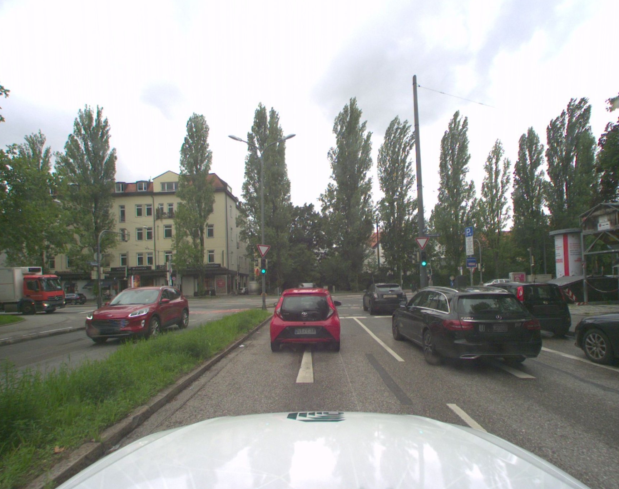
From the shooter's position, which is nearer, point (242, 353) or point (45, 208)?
point (242, 353)

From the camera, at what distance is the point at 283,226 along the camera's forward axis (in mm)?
51246

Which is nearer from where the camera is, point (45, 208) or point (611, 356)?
point (611, 356)

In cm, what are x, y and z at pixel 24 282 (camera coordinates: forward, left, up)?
(2617, 2159, -288)

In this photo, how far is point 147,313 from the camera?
34.1ft

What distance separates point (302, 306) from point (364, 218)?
41709mm

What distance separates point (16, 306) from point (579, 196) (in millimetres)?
72391

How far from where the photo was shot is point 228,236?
60746mm

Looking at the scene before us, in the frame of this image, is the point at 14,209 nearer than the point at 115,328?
No

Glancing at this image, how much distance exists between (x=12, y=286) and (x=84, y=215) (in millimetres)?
29914

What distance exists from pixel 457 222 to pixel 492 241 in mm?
10394

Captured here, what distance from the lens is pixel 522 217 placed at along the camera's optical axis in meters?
61.9

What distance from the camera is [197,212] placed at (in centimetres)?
5114

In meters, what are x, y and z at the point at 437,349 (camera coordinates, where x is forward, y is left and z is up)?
(6.00, -2.29, -1.85)

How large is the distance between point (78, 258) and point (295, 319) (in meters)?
55.6

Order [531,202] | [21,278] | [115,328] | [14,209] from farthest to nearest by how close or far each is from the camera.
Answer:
[531,202], [21,278], [14,209], [115,328]

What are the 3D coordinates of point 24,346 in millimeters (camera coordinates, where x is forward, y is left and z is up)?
(10207, 8565, -3036)

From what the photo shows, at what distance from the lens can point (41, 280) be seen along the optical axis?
26.3m

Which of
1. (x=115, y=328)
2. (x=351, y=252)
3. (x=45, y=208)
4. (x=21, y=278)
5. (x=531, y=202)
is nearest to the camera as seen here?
(x=115, y=328)

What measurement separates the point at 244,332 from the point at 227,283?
50373 mm

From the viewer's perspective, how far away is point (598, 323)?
20.3ft

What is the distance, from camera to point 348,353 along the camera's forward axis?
24.3 feet

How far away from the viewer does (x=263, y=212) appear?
52244 millimetres
